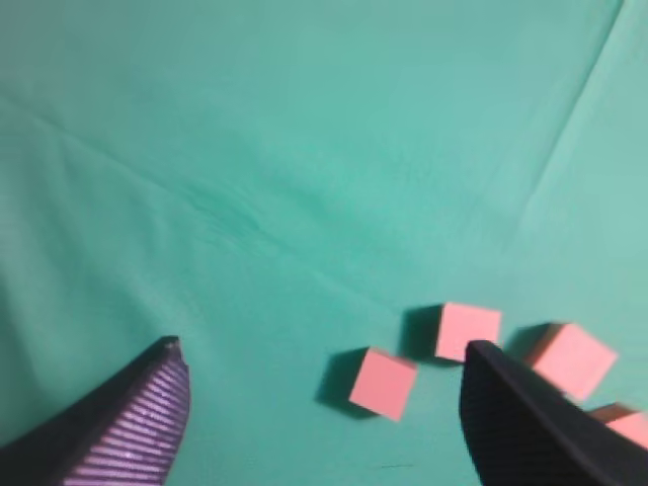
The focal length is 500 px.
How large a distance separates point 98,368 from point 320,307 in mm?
166

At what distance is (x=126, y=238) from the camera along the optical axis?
1.210 feet

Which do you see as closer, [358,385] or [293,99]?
[358,385]

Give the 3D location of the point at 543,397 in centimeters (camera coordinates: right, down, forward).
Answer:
(3.9, 3.1, 8.9)

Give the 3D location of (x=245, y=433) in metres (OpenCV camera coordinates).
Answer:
(-0.053, 0.137, 0.328)

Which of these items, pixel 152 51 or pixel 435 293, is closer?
pixel 435 293

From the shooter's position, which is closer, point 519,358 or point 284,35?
point 519,358

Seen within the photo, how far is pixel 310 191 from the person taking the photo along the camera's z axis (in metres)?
0.348

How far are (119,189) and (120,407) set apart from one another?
12.64 inches

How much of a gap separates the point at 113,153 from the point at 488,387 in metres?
0.353

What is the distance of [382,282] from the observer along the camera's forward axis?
329mm

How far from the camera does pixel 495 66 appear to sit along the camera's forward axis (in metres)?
0.341

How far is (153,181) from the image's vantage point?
372 millimetres

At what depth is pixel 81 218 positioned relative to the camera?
378mm

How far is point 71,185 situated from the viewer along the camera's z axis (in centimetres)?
38.4

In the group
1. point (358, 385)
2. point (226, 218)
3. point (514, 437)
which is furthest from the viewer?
point (226, 218)

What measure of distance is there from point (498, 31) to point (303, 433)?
11.78 inches

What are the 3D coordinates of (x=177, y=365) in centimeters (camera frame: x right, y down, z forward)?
(-3.2, 3.1, 10.9)

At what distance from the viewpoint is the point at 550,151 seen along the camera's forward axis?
0.327m

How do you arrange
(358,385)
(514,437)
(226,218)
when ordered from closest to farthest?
1. (514,437)
2. (358,385)
3. (226,218)

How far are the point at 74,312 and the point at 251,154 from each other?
17.4 centimetres

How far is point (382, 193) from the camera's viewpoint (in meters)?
0.339

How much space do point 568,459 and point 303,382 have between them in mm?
269
